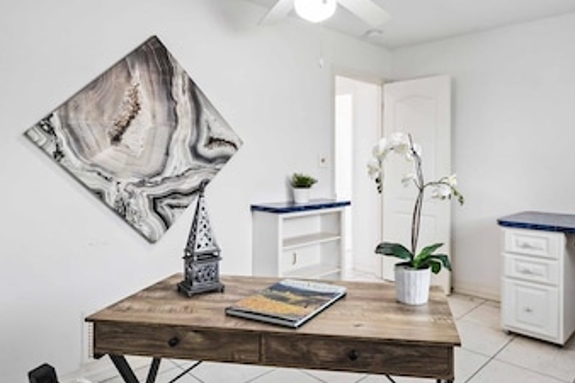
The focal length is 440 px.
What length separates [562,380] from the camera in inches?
97.6

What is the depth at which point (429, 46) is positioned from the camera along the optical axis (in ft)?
13.9

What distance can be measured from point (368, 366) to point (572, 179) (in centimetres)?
286

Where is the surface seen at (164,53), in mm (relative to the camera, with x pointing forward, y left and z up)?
(2951, 784, 923)

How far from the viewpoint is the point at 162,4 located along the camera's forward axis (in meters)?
2.92

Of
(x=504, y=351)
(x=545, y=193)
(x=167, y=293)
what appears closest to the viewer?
(x=167, y=293)

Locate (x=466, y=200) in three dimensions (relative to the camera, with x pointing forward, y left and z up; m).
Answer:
(4.07, -1.78, -0.07)

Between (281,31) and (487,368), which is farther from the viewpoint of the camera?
(281,31)

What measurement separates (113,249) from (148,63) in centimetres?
117

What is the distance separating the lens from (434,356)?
1.38 metres

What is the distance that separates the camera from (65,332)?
8.80 feet

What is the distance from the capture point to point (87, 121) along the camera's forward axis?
105 inches

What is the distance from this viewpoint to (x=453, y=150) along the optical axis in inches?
162

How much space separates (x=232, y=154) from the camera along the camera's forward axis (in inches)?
132

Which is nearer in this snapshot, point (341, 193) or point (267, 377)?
point (267, 377)

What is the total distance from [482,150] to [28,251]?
3.53 metres

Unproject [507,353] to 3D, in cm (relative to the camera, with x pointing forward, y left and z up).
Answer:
(286, -151, -109)

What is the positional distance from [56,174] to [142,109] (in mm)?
608

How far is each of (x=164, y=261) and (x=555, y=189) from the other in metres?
3.11

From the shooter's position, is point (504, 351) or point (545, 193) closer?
point (504, 351)

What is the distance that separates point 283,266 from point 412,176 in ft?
6.48

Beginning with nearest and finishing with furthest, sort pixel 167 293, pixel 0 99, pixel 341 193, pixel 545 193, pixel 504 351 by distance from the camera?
pixel 167 293, pixel 0 99, pixel 504 351, pixel 545 193, pixel 341 193

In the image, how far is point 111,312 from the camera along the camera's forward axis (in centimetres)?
183
